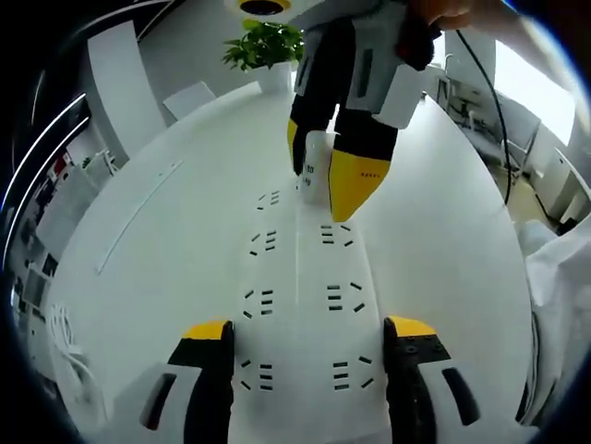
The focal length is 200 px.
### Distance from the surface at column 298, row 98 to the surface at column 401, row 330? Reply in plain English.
The distance from the surface at column 401, row 330 to the surface at column 298, row 98 is 174 mm.

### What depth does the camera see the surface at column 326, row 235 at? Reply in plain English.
The scene depth at the surface at column 326, row 235 is 128 mm.

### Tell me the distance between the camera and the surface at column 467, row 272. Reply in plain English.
Along the camera's viewing axis, the surface at column 467, row 272 is 123 mm out.

